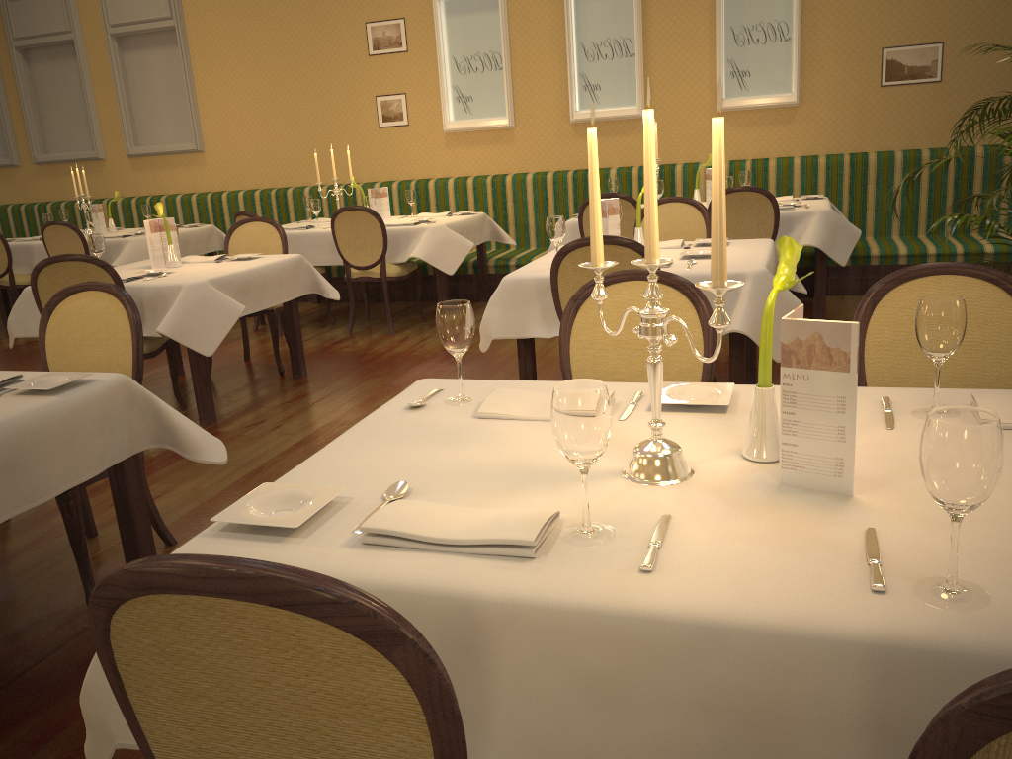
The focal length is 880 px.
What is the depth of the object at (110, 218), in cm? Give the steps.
Endpoints: (116, 190), (110, 231)
Physical size ≈ 38.5 cm
Size in the image = sqrt((116 - 110)^2 + (231 - 190)^2) = 41 px
Distance from the camera = focal length * physical size / size in the image = 880 * 38.5 / 41 = 826.3 cm
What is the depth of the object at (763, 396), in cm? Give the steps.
Endpoints: (792, 239), (759, 462)
Physical size ≈ 39.3 cm
Size in the image = sqrt((792 - 759)^2 + (462 - 239)^2) = 225 px
Distance from the camera = focal length * physical size / size in the image = 880 * 39.3 / 225 = 153.7 cm
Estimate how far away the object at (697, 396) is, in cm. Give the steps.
Endpoints: (662, 394), (732, 394)
Physical size ≈ 15.0 cm
Size in the image = 732 - 662 = 70 px
Distance from the camera = focal length * physical size / size in the image = 880 * 15.0 / 70 = 188.6 cm
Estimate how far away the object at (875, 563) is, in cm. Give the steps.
Endpoints: (868, 528), (879, 592)
Physical size ≈ 8.6 cm
Size in the image = sqrt((879 - 868)^2 + (592 - 528)^2) = 65 px
Distance from the camera = focal length * physical size / size in the image = 880 * 8.6 / 65 = 116.4 cm
